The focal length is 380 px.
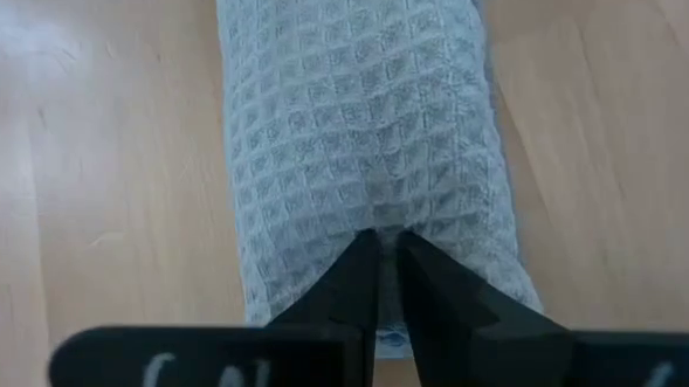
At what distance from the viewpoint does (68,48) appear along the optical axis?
153 millimetres

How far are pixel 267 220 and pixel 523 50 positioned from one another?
0.090m

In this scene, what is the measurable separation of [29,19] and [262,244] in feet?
0.476

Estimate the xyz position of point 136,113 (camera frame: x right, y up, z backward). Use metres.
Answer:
(-0.077, 0.029, -0.141)

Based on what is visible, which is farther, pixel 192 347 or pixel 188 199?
pixel 188 199

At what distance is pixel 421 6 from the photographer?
10.9cm

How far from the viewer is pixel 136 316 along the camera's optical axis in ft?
0.433

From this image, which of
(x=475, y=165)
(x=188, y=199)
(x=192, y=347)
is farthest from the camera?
(x=188, y=199)

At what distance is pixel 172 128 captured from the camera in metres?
0.136

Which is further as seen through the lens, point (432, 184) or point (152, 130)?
point (152, 130)

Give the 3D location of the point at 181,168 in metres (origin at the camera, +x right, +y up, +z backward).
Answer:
(-0.057, 0.009, -0.134)

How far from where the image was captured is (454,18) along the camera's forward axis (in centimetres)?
10.8

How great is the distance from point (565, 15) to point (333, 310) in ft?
0.345

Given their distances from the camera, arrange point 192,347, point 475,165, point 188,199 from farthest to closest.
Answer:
point 188,199 → point 475,165 → point 192,347

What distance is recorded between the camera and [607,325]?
9.8 cm

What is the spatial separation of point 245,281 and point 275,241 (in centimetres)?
1.7

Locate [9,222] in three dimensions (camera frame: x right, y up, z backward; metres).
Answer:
(-0.132, -0.012, -0.151)

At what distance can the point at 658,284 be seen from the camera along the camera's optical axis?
0.096 m

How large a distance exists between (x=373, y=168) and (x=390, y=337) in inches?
1.85

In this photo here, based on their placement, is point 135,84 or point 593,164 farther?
point 135,84

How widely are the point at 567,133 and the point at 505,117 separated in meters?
0.017

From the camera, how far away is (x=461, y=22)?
0.354ft

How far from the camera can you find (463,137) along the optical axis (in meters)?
0.103
